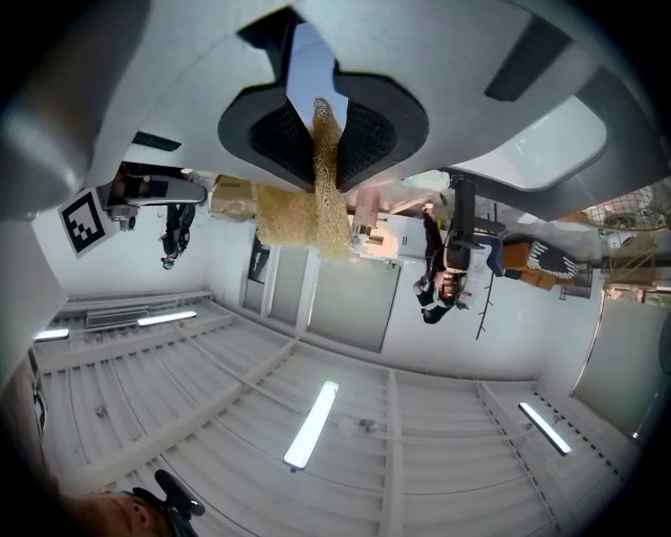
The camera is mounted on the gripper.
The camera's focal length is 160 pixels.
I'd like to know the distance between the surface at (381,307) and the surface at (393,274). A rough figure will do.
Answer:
About 2 ft
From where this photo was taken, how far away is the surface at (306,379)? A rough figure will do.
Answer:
About 7 ft
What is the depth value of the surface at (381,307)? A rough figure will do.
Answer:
About 9 ft
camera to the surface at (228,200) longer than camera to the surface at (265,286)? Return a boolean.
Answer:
False
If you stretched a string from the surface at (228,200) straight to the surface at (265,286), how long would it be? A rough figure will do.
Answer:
About 7 ft
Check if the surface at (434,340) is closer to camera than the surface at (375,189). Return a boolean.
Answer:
False
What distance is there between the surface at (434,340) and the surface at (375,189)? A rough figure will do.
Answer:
About 10 ft
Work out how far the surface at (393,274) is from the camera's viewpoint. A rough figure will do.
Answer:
About 9 ft
